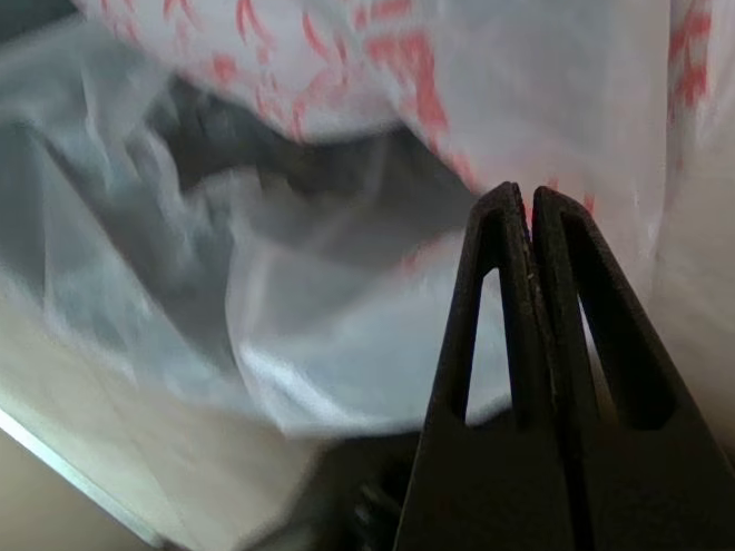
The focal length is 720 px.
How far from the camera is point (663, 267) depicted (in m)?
0.49

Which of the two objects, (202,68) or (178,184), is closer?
(202,68)

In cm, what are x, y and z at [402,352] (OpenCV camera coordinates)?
(1.1, 2.3, 21.9)

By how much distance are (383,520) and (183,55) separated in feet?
1.08

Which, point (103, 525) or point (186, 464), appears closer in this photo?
point (186, 464)

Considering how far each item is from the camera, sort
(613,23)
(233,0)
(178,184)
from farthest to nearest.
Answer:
(178,184) → (233,0) → (613,23)

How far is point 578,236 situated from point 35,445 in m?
1.13

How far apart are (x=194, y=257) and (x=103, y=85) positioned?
0.07 m

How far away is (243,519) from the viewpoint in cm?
102.8

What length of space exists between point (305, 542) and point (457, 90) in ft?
1.44

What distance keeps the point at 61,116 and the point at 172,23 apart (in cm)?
9.2

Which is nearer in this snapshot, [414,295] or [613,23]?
[613,23]

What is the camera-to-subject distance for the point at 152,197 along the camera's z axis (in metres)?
0.28

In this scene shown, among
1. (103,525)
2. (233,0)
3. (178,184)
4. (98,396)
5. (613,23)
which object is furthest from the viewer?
(103,525)

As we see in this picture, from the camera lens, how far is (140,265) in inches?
10.77

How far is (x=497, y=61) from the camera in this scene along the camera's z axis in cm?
13.4

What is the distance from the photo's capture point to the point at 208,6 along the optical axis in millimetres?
193

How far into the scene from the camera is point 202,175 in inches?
11.38

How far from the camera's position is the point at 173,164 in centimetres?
28.7

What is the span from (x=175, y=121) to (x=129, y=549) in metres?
1.07

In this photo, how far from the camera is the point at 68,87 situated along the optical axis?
271 millimetres

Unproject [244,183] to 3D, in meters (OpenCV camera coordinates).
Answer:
(-0.047, -0.036, 0.287)

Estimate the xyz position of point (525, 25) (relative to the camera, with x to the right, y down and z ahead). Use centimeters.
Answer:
(3.0, -4.8, 13.1)
